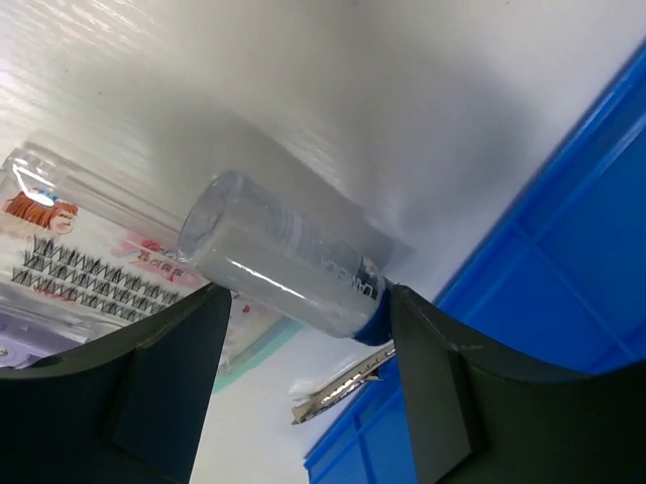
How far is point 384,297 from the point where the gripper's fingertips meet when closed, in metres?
0.031

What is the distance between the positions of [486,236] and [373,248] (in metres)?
0.054

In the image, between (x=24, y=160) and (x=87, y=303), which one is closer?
(x=24, y=160)

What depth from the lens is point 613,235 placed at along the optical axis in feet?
0.434

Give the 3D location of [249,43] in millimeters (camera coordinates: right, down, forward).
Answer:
(-21, -58, 112)

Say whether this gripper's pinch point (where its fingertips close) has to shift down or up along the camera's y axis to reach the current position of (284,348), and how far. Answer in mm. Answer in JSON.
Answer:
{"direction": "down", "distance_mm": 37}

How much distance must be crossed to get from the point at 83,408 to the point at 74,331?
118mm

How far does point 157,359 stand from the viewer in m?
0.088

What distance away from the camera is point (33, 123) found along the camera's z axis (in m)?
0.114

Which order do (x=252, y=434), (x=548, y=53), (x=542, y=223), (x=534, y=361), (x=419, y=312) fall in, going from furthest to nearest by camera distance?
(x=252, y=434), (x=542, y=223), (x=548, y=53), (x=419, y=312), (x=534, y=361)

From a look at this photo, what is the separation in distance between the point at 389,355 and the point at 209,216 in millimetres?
144

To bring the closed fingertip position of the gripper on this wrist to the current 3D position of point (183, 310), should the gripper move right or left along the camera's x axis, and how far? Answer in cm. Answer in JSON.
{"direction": "left", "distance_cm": 3.3}

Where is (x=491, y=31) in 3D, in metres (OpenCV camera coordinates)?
(0.052, -0.067, 0.122)

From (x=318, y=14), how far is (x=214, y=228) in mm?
68

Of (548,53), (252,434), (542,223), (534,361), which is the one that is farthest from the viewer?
(252,434)

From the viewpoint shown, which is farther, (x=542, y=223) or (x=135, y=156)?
(x=542, y=223)

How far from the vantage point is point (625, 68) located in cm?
13.9

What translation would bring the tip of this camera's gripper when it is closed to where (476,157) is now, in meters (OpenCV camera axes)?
(0.066, -0.051, 0.003)

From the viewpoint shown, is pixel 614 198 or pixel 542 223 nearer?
pixel 614 198

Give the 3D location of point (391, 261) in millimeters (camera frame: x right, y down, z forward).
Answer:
(31, 7, 181)

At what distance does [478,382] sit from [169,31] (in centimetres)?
11.3

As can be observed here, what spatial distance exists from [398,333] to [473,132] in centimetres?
7.8

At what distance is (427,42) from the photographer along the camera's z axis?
4.77 inches

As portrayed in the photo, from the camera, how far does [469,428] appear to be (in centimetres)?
6.8

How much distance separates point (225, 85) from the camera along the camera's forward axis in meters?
0.118

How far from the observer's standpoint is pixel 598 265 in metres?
0.135

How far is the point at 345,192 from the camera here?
15.1 cm
